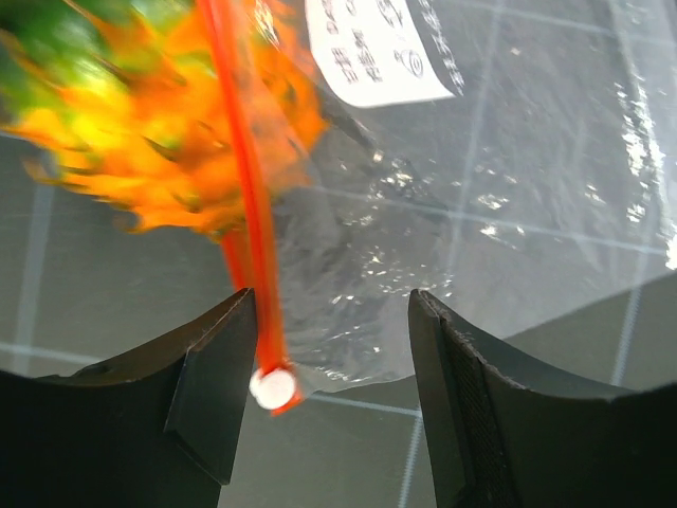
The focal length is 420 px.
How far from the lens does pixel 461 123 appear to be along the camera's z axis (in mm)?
215

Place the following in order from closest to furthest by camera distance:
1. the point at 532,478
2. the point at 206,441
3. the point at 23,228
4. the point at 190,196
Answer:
the point at 532,478 → the point at 206,441 → the point at 190,196 → the point at 23,228

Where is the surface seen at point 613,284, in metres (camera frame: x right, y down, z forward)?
(0.147, 0.017, 0.222)

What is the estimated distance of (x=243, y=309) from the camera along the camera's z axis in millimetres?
123

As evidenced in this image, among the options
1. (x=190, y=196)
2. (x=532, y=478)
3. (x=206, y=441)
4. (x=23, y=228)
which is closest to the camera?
(x=532, y=478)

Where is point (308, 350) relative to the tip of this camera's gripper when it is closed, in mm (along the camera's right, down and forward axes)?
(-14, 33, 67)

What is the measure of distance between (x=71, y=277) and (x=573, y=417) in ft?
0.773

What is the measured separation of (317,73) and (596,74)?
0.146 meters

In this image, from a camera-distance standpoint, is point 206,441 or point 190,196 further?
point 190,196

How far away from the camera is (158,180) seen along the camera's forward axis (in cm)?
12.0

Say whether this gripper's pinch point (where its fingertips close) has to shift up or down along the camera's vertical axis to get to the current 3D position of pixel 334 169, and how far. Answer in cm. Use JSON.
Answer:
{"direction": "up", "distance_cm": 6.1}

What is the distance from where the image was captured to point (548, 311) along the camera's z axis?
0.726 ft

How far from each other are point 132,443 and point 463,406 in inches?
2.38

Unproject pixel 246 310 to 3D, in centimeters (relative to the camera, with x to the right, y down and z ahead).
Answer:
(-2.8, 1.7, 12.6)

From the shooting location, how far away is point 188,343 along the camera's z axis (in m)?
0.092

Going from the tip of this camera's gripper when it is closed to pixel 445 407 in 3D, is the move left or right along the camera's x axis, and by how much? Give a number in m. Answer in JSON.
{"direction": "right", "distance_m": 0.028}

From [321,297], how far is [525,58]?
0.164 m

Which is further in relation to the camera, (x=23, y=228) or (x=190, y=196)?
(x=23, y=228)

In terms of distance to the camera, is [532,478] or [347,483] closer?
[532,478]

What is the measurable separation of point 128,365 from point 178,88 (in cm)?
7.2

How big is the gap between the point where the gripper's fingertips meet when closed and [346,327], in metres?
0.071

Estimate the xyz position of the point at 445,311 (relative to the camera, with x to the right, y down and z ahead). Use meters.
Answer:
(0.032, 0.018, 0.127)

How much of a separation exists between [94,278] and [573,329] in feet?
0.839

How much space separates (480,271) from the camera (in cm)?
21.9

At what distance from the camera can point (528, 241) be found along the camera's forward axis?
219mm

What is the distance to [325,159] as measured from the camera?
0.211 metres

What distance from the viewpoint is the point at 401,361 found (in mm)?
220
